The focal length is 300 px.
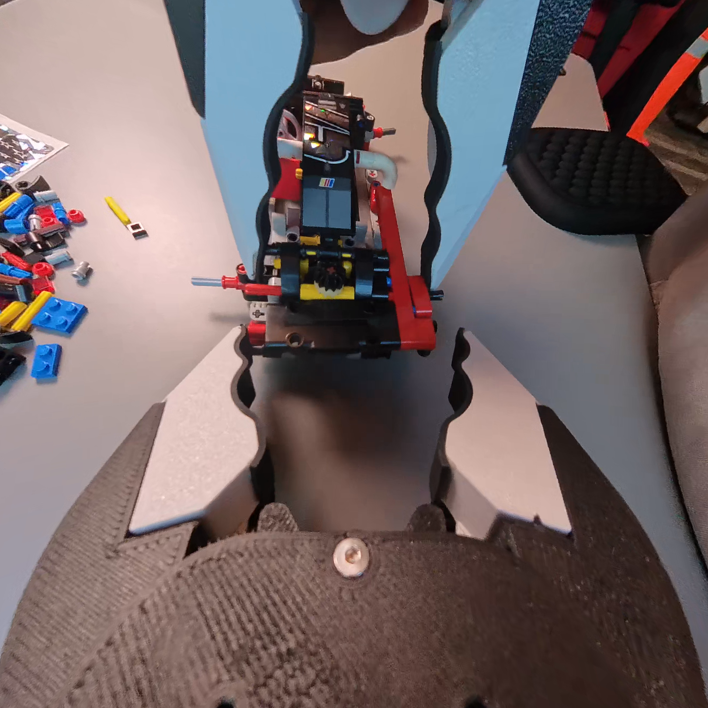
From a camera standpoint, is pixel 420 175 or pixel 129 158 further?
pixel 420 175

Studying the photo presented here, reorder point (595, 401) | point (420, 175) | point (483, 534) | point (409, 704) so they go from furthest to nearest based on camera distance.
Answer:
point (420, 175) → point (595, 401) → point (483, 534) → point (409, 704)

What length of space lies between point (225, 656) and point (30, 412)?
15.7cm

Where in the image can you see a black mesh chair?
(597, 184)

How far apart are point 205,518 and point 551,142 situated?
38.5cm

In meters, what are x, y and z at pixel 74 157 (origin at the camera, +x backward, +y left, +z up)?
(-0.195, 0.183, 0.129)

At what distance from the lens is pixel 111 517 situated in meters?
0.06

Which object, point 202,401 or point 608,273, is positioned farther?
point 608,273

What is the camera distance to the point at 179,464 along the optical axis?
6.9 cm

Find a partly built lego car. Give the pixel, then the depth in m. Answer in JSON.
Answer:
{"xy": [329, 207], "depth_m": 0.132}

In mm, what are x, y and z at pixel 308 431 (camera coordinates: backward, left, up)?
(-151, 23, -40)

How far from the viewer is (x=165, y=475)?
6.7 centimetres

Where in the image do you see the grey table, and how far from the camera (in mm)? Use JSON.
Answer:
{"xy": [115, 96], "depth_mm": 226}

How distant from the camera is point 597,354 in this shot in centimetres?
20.8

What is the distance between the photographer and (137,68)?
24.4 cm

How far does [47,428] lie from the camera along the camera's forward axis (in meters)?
0.13

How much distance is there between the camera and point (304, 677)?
38mm

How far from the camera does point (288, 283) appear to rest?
12.6 cm

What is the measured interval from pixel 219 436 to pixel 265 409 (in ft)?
0.25

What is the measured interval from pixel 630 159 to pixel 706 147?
10.786ft
